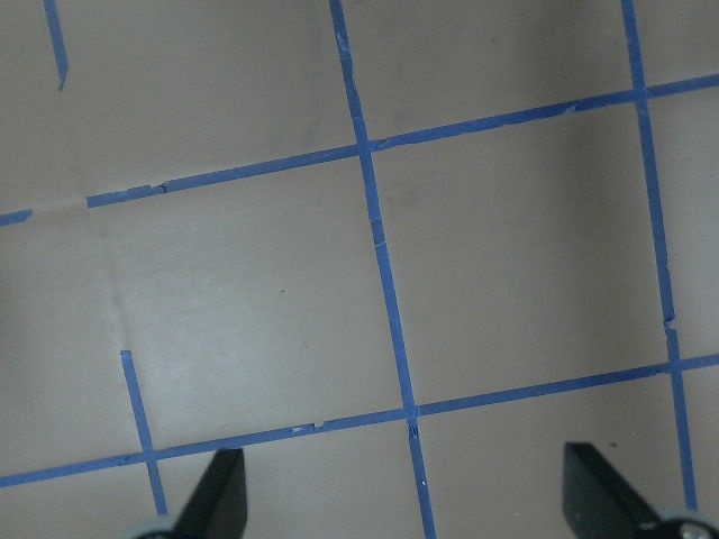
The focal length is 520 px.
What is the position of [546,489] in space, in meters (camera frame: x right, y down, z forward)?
(0.166, 0.205, 0.476)

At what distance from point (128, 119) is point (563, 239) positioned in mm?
393

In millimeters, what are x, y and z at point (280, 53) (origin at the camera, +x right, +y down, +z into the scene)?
(-73, -181, 442)

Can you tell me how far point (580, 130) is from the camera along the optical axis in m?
0.442

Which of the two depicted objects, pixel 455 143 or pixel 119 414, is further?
pixel 119 414

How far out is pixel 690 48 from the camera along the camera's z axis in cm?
43.2

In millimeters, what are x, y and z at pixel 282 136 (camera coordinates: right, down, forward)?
(-72, -112, 450)

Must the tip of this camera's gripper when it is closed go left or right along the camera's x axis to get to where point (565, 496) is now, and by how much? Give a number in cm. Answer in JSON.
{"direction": "right", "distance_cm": 4.5}

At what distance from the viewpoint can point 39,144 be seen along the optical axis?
0.456 meters

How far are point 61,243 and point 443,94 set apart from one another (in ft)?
1.186

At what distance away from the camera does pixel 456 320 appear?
0.462 m

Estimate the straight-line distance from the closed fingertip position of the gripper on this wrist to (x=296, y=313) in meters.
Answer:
0.315

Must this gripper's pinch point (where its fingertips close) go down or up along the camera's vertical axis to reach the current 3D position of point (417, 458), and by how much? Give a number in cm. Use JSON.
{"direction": "down", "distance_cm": 11.7}

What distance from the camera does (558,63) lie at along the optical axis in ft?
1.432

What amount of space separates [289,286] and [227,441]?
0.514ft

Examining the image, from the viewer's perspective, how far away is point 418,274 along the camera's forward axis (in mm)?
459

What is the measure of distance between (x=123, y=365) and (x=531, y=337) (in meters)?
0.370

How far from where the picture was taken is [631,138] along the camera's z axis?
0.441m

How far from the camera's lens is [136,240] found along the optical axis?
462 mm

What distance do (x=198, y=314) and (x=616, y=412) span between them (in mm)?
386

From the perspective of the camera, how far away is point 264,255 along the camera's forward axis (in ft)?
1.512

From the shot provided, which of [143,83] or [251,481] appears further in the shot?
[251,481]

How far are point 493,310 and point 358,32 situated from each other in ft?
0.874

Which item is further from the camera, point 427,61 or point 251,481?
point 251,481

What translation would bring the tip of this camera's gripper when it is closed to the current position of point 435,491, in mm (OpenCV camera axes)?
(53, 148, 320)
